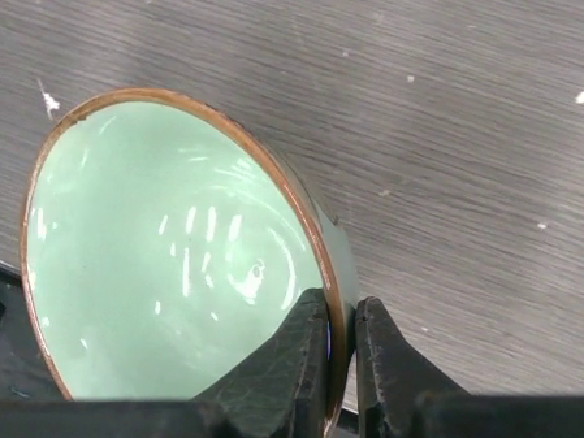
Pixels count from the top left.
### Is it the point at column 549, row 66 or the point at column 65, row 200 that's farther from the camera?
Measured from the camera, the farther of the point at column 549, row 66 and the point at column 65, row 200 is the point at column 549, row 66.

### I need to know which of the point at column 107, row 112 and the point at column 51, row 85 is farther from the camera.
As for the point at column 107, row 112 and the point at column 51, row 85, the farther away is the point at column 51, row 85.

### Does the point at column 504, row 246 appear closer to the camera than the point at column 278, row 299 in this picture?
Nope

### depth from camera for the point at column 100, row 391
The range from the camera to the point at column 100, row 391 is 0.189 meters.

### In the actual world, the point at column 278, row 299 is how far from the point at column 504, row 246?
The point at column 278, row 299 and the point at column 504, row 246 sit about 0.143 meters from each other.

